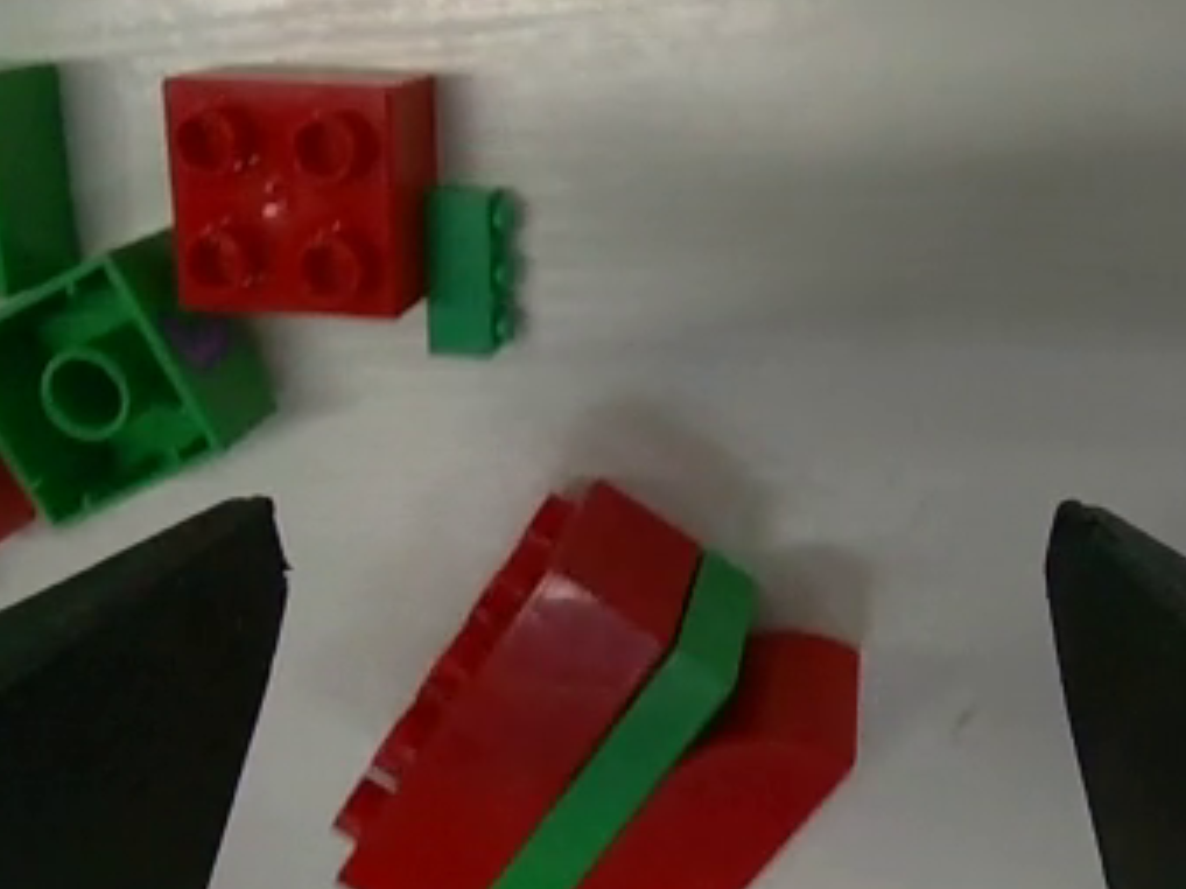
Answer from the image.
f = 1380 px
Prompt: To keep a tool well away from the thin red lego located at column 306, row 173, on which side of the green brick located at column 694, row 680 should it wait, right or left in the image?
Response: right

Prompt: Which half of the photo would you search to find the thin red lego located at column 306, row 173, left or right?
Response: left

